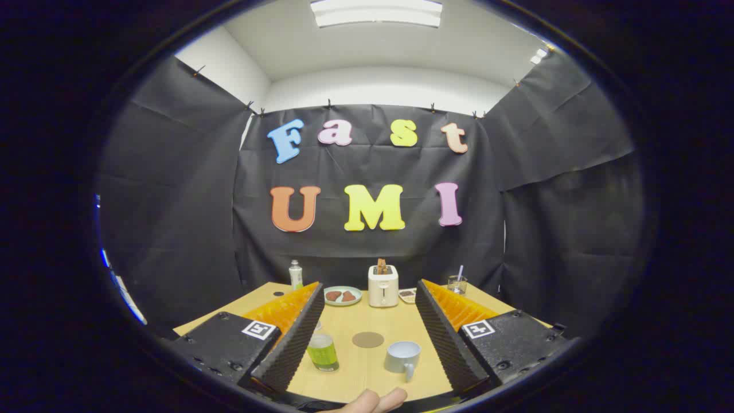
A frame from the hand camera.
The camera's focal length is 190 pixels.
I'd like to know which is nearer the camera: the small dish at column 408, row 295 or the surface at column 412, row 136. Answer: the small dish at column 408, row 295
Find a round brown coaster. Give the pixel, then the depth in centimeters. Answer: column 367, row 339, 42.4 cm
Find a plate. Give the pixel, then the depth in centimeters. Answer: column 343, row 296, 77.9 cm
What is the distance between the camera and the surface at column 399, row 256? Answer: about 100.2 cm
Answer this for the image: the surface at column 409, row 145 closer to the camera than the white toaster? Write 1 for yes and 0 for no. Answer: 0
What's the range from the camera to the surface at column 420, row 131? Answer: about 115.7 cm
